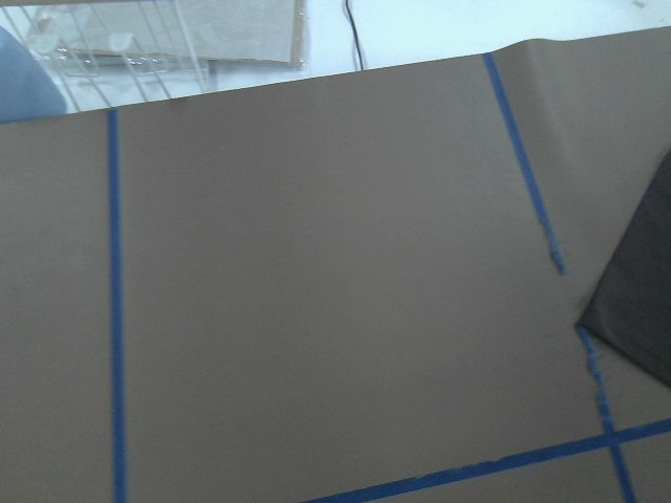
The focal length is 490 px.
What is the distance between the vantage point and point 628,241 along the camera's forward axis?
0.472m

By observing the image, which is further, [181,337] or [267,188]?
[267,188]

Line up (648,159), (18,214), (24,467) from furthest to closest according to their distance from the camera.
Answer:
1. (648,159)
2. (18,214)
3. (24,467)

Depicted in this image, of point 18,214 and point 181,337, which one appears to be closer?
point 181,337

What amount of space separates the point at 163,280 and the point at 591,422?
1.302ft

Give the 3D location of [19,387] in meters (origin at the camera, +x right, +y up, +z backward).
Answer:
(-0.268, -0.112, -0.410)

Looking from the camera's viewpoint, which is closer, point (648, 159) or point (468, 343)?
point (468, 343)

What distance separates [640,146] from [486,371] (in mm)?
295

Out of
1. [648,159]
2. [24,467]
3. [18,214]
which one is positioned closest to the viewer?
[24,467]

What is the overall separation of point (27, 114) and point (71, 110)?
0.243ft

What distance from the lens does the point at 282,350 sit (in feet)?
1.405

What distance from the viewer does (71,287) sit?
1.440 ft

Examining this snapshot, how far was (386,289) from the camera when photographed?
448mm

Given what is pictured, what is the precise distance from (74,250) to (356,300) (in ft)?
0.865

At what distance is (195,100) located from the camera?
505 millimetres

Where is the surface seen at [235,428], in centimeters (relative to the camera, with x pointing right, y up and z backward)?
(-8.4, -14.5, -40.7)

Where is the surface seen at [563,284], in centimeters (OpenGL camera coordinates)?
(21.3, -2.8, -45.6)

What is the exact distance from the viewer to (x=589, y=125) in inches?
20.17

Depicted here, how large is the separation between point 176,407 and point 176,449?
3.3 centimetres

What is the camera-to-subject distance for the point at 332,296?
445mm

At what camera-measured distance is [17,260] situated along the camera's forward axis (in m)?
0.445

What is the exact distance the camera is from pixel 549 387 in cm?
42.6

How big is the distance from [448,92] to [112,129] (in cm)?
34.8
